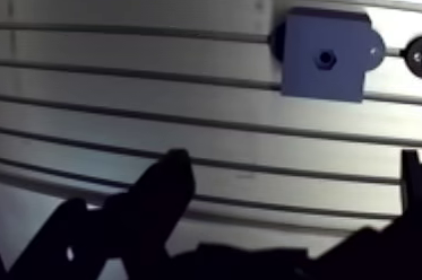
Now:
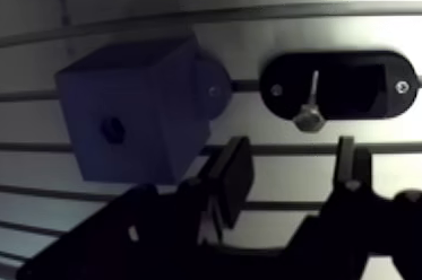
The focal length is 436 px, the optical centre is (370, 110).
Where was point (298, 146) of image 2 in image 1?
[416, 98]
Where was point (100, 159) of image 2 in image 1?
[305, 79]
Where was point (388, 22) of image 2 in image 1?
out of view
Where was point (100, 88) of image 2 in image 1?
[326, 29]
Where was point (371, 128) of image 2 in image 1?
out of view
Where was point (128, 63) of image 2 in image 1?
[346, 18]
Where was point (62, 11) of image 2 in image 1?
out of view
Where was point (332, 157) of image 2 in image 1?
out of view
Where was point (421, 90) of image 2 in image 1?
out of view
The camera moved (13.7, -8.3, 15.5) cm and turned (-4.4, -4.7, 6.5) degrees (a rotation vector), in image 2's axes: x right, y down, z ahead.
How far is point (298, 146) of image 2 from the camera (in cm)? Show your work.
Same point in image 1: (416, 98)
Lens distortion: small
Corrected for the turn = (416, 98) rotated by (4.4, 4.7, -6.5) degrees = (449, 57)
Disparity in x = 449 - 298 = 151 px
Pixels from centre = 449 - 370 = 79 px
Depth = (focal length * move right - pixels from centre * move ahead) / disparity = (436 * 13.7 - 79 * 15.5) / 151 = (5973.2 - 1224.5) / 151 = 4748.7 / 151 = 31.4 cm
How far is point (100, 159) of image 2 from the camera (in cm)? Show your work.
Same point in image 1: (305, 79)
Lens distortion: too large to triangulate
Depth by eye ≈ 23.0 cm
